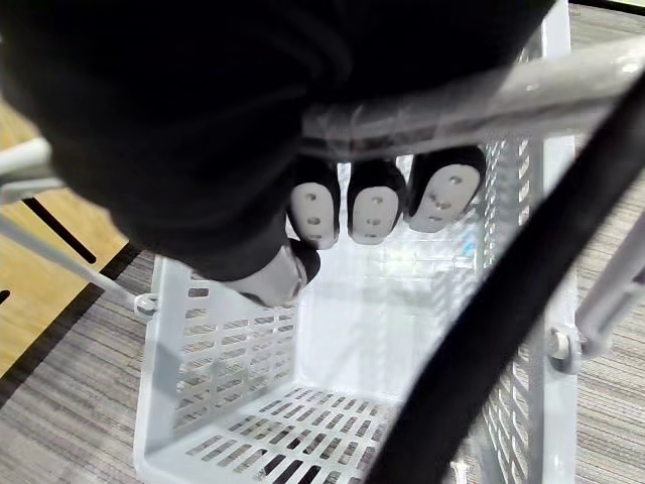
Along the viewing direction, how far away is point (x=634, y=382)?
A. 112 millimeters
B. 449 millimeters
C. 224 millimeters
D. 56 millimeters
B.
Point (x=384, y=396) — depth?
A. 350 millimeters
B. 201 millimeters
A.
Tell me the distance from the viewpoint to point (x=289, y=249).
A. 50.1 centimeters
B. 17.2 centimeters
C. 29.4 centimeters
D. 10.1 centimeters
D.
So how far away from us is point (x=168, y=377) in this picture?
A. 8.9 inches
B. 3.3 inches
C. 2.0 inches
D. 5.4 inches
A.
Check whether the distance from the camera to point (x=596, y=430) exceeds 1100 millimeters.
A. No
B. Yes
A.
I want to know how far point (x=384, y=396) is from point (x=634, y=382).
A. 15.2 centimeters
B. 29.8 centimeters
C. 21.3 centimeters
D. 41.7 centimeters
D.
